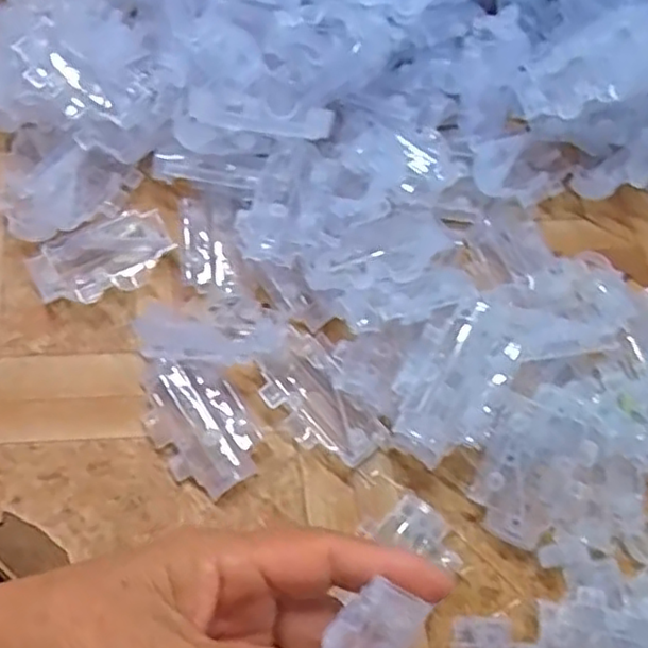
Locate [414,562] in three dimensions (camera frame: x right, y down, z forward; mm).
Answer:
(29, 77, 223)

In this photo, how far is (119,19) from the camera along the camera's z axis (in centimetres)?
38.7

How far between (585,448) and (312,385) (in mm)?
126

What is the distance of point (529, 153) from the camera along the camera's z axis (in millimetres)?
386

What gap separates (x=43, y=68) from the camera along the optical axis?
1.167 feet

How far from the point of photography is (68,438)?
0.314 m

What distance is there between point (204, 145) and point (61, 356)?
0.126 metres

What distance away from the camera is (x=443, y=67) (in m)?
0.364

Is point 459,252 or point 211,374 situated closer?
point 211,374

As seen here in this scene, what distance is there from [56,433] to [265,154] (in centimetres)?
16.9

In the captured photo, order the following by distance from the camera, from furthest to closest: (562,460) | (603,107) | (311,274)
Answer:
(603,107) > (311,274) > (562,460)

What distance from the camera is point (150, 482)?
308mm

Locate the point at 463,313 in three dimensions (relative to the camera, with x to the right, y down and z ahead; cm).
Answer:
(6.4, -0.5, 31.6)

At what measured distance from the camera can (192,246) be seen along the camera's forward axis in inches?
13.77

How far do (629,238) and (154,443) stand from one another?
269 millimetres

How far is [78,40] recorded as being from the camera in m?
0.353

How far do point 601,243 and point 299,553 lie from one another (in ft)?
0.817

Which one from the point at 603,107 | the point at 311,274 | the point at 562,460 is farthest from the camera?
the point at 603,107

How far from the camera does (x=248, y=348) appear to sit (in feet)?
1.035

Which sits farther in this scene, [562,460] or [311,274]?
[311,274]

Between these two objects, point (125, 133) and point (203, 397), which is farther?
point (125, 133)

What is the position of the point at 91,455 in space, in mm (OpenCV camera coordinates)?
(-105, 59, 312)

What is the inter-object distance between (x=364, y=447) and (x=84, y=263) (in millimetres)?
172
